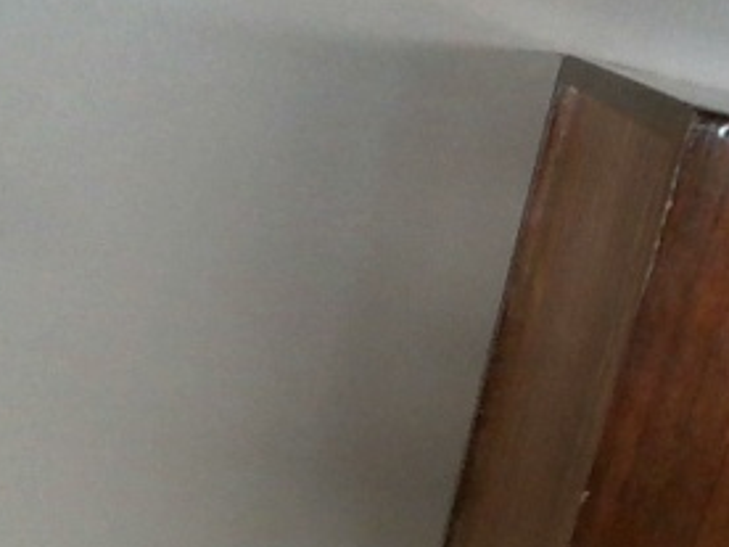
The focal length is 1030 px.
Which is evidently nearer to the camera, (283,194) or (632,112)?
(632,112)

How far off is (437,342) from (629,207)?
20.7 cm

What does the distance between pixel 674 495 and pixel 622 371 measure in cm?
4.3

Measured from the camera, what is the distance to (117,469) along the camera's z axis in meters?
0.524

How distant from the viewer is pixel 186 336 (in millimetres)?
504

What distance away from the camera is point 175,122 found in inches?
18.79

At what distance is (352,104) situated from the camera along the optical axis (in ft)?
1.550

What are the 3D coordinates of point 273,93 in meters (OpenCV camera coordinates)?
(-0.040, -0.080, 0.473)

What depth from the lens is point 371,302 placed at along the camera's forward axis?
0.497 metres

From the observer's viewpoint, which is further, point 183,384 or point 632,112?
point 183,384

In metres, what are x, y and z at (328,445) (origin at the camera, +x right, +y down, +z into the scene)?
(-0.017, 0.087, 0.517)

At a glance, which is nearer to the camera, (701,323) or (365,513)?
(701,323)

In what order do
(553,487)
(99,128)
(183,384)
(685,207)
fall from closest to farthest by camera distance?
1. (685,207)
2. (553,487)
3. (99,128)
4. (183,384)

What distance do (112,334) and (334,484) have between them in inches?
5.20

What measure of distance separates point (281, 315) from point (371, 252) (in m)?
0.054

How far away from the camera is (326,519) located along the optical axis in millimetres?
528

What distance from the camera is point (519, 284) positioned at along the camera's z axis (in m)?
0.476

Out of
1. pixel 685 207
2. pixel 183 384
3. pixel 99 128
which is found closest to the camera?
pixel 685 207

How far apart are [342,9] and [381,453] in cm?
21.6

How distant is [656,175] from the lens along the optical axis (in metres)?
0.284

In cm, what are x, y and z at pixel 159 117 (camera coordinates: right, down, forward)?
(-9.1, -7.0, 47.7)

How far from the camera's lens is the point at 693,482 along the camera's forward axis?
0.288 metres
